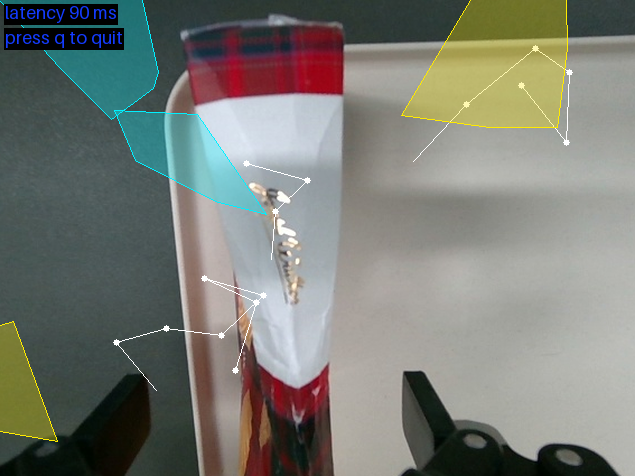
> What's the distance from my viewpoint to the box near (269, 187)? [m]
Approximately 0.097 m.
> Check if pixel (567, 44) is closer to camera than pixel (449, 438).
No.
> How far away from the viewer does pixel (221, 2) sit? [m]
Approximately 0.198 m.
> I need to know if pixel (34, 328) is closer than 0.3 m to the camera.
Yes.
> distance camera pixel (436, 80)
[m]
Approximately 0.210 m.
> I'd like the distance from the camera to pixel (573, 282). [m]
Approximately 0.233 m.
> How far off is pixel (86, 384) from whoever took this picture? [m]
Approximately 0.222 m.
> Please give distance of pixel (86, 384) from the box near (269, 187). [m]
Approximately 0.188 m.
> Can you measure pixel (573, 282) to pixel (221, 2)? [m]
Approximately 0.227 m.
